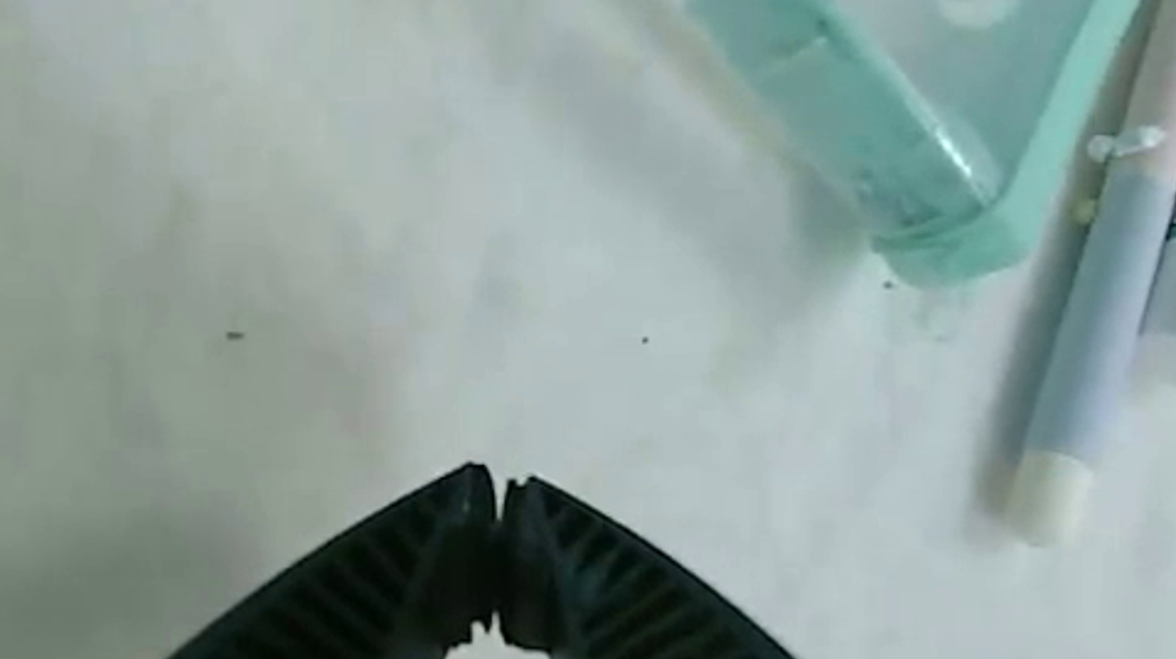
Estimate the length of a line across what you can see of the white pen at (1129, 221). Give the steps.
Physical size ~ 1.3 cm
Edge pixels: (1098, 212), (1164, 232)
Size in pixels = sqrt((1164 - 1098)**2 + (232 - 212)**2) = 69 px
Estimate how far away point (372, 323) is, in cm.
15.2
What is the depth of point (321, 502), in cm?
14.6
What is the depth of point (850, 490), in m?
0.18
